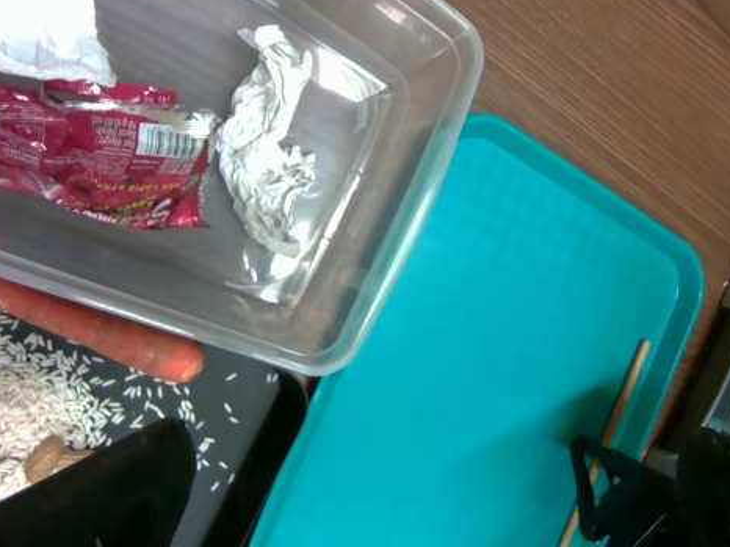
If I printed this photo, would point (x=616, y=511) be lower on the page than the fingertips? Yes.
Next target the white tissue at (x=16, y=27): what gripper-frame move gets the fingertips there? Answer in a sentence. You'd move 19 centimeters left, 7 centimeters up and 19 centimeters forward.
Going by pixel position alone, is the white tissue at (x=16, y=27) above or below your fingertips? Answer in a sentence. In the shot, the white tissue at (x=16, y=27) is above the fingertips.
